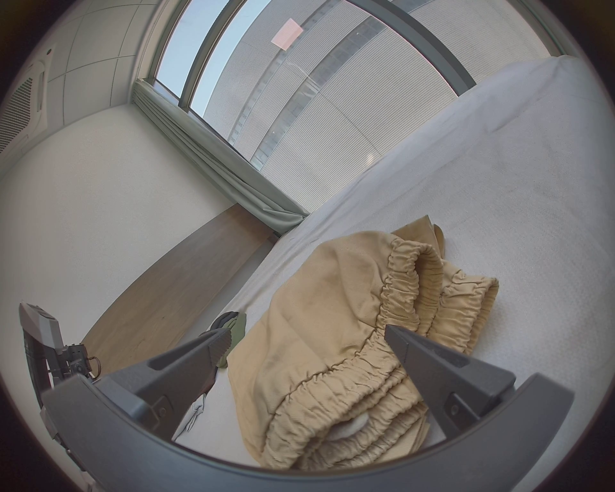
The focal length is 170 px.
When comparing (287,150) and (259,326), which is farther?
(287,150)

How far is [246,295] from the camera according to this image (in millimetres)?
635

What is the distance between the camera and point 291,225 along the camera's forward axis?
1169mm

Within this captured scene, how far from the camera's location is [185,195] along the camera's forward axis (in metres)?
1.06

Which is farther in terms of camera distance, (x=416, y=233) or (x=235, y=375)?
(x=235, y=375)

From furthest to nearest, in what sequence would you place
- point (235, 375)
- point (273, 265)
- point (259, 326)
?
point (273, 265) > point (259, 326) > point (235, 375)

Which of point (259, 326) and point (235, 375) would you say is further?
point (259, 326)

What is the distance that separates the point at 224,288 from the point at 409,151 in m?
1.11

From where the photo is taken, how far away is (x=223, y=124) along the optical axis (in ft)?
3.52

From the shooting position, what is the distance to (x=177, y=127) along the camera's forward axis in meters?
0.99

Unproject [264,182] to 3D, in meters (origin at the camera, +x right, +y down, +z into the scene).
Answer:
(-0.300, -0.452, 1.112)

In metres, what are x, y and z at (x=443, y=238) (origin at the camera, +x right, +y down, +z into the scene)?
(0.120, -0.008, 0.120)

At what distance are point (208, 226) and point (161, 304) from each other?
58.1cm

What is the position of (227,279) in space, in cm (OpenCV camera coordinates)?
(-48.9, 20.3, 95.6)

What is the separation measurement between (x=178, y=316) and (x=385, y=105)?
1.61 metres

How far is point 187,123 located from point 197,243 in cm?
100.8

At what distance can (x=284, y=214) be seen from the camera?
1.16m

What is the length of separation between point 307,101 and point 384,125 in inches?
19.59

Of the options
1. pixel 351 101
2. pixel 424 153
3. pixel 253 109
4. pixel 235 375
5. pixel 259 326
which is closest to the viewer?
pixel 235 375

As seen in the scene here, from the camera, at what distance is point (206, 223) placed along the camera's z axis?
1037mm

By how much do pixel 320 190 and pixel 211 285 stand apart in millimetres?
943

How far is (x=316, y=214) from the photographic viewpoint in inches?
35.82

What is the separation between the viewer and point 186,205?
103.6 cm
